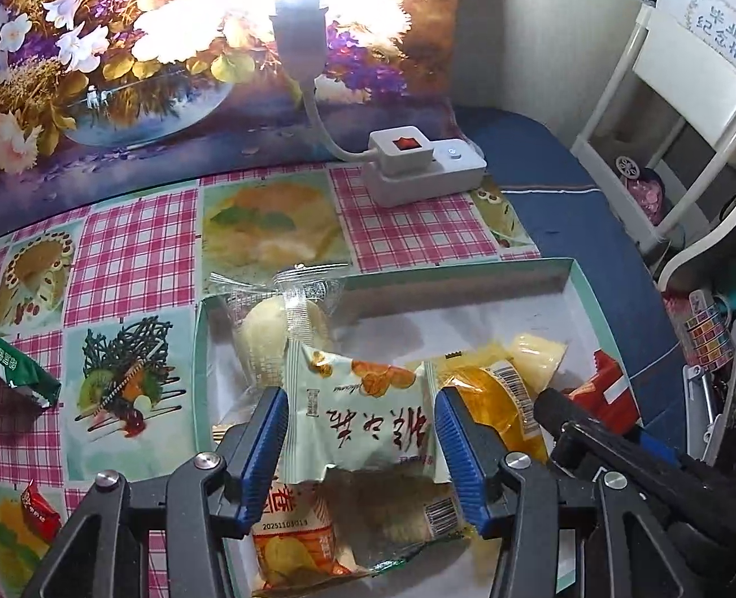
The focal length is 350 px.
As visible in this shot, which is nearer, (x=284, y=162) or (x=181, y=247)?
(x=181, y=247)

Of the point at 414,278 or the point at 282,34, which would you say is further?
the point at 414,278

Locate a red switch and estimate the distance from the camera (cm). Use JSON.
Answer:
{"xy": [406, 144], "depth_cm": 26.3}

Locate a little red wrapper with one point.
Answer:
[39, 506]

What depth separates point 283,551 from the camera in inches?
5.03

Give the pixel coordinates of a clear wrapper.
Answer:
[279,327]

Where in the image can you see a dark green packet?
[16, 366]

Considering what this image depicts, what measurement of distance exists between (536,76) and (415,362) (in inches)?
17.86

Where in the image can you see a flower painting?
(77, 59)

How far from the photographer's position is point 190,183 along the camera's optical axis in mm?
285

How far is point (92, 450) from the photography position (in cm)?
16.2

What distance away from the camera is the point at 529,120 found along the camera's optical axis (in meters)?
0.440

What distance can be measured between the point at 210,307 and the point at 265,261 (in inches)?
2.60

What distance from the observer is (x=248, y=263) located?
249 millimetres

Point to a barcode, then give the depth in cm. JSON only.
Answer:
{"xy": [518, 396], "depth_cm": 17.8}

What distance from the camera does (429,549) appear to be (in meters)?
0.166

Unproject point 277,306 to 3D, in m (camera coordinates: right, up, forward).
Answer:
(-0.047, -0.004, 0.177)

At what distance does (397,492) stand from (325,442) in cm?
5.6

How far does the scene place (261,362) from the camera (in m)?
0.165

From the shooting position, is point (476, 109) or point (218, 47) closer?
point (218, 47)

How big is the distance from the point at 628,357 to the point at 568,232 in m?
0.144

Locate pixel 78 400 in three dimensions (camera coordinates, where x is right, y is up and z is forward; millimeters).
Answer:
(-207, -72, 176)

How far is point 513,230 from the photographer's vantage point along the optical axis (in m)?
0.306
